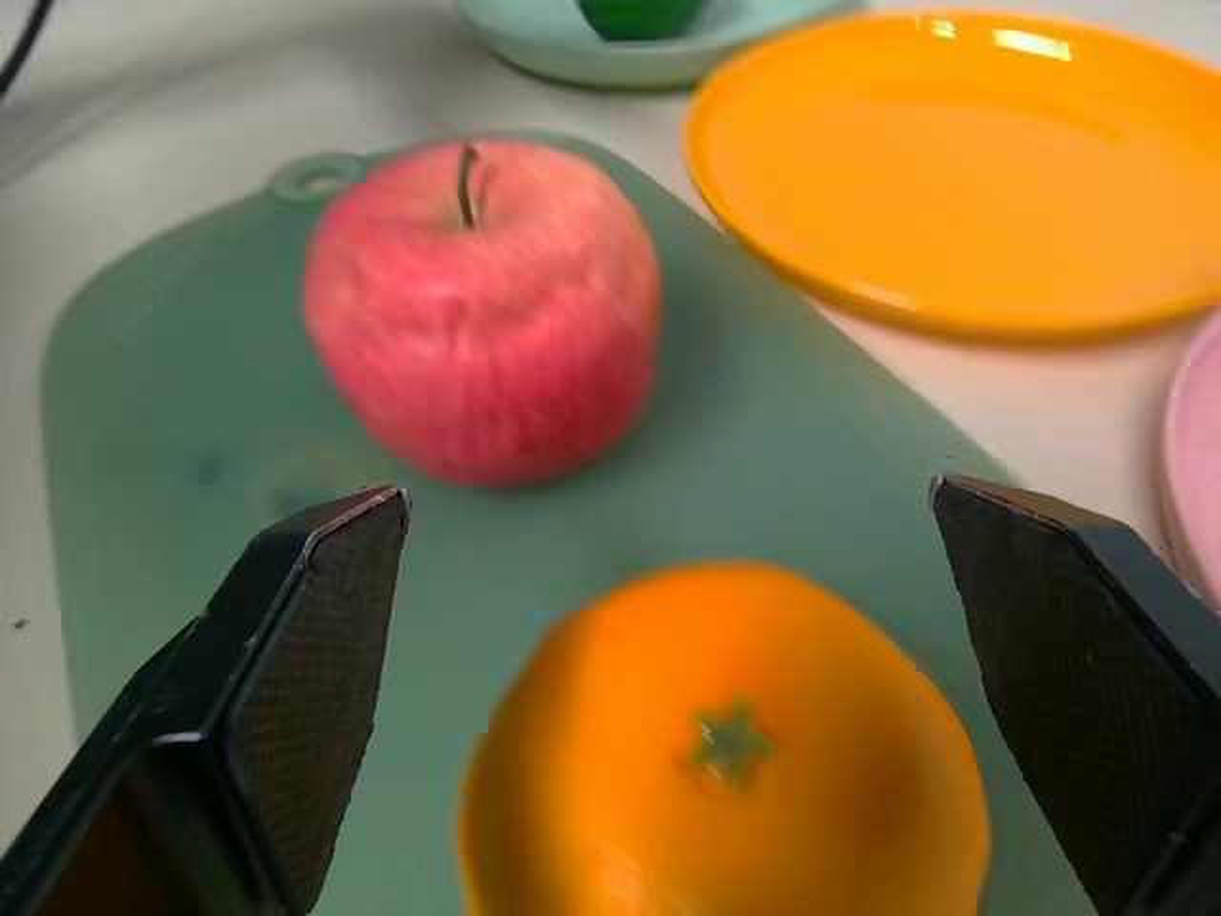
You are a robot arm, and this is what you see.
Question: What's the range from the camera to the apple?
Answer: 0.142 m

Question: open gripper how much for the apple?
Answer: 0.073 m

